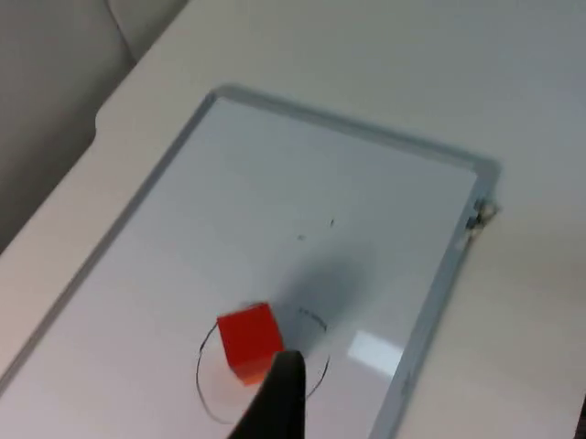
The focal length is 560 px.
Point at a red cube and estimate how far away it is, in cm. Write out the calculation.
Position in the image: (249, 331)
Endpoints: (225, 353), (280, 335)
Span in the image = sqrt((280 - 225)^2 + (353 - 335)^2) = 58 px
Actual span: about 4.9 cm
Depth = focal length * actual span / span in the image = 560 * 4.9 / 58 = 47.3 cm
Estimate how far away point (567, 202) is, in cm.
63.8
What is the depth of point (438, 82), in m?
0.755
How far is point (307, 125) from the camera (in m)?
0.735
